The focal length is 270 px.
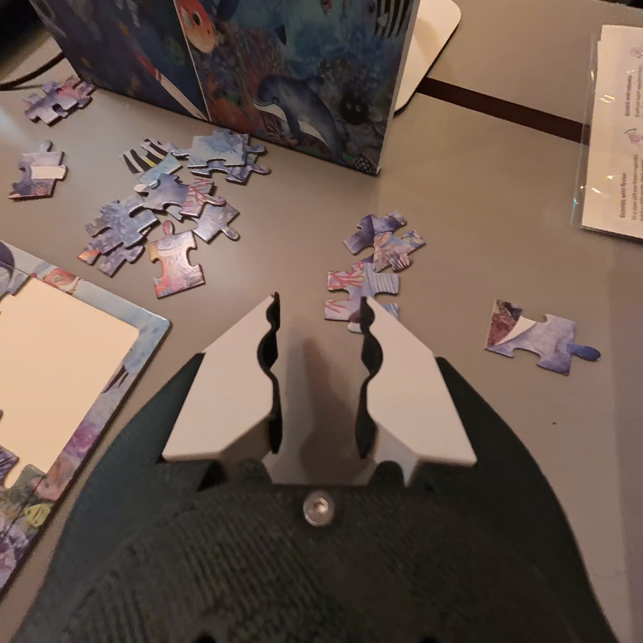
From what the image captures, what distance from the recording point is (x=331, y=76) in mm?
165

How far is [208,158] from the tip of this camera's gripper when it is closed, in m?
0.16

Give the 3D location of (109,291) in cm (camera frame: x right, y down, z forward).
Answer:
(-15.0, -2.1, 19.1)

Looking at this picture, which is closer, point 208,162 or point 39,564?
point 39,564

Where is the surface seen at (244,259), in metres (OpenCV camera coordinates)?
(-0.055, -0.044, 0.192)

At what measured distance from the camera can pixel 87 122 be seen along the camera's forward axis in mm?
243

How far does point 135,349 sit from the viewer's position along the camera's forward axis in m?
0.17

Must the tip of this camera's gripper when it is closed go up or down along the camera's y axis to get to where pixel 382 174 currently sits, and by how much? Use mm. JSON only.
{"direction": "up", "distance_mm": 99}

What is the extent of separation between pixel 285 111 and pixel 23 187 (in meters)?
0.22

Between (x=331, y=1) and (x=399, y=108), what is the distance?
0.11 m

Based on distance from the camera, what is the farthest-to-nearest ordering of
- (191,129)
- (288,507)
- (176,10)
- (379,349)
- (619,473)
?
(191,129) → (176,10) → (619,473) → (379,349) → (288,507)

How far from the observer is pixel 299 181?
21.0 centimetres

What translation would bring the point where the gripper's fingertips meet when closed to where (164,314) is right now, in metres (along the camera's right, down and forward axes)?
(-0.106, 0.010, 0.030)

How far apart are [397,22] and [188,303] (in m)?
0.19

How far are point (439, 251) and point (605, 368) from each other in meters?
0.12

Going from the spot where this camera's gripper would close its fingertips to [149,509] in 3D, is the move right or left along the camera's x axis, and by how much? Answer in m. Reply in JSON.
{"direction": "left", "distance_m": 0.034}

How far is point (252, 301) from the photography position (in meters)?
0.18

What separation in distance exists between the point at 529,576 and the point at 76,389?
22.6 cm

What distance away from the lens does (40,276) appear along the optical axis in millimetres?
196

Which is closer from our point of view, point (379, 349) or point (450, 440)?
point (450, 440)

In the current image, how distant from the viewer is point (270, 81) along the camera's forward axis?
18.4cm

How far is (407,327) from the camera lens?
0.559 ft

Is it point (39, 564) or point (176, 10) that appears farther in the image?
point (176, 10)

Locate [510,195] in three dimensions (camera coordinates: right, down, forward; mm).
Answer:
(136, -91, 195)

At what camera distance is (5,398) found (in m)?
0.17

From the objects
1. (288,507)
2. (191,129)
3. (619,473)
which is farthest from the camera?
(191,129)

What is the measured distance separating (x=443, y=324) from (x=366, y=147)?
13.4cm
